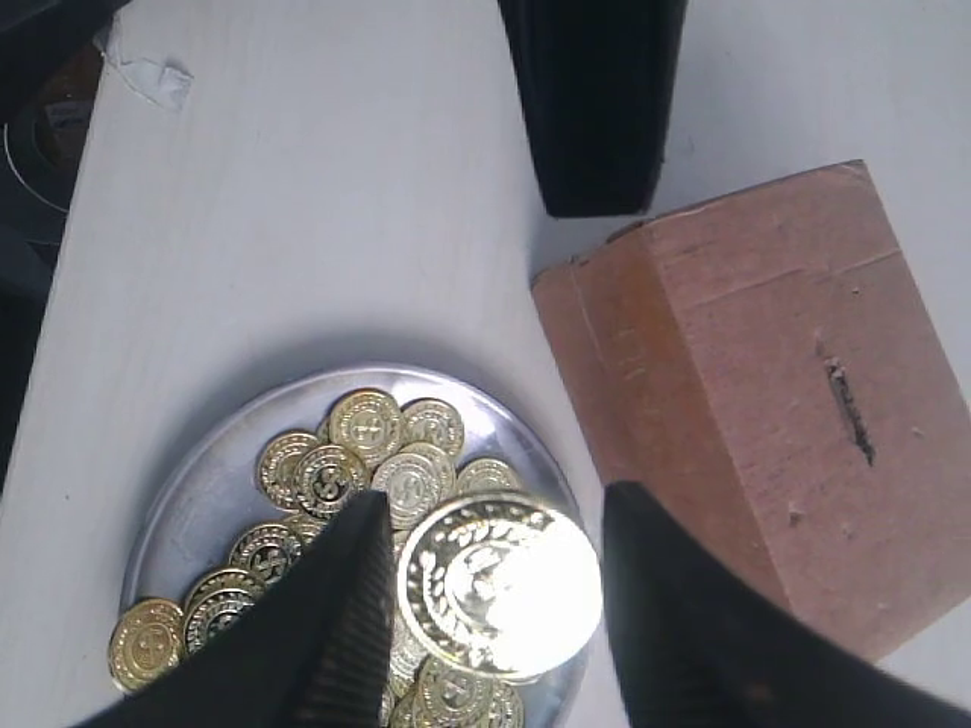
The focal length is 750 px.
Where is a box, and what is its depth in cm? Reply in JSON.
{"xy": [683, 366], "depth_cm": 29.7}
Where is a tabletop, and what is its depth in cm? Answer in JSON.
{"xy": [305, 199], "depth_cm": 35.8}
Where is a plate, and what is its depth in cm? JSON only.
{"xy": [190, 478], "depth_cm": 30.8}
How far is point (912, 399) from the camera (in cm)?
32.6
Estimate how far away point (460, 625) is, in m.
0.126
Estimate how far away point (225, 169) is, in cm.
34.8
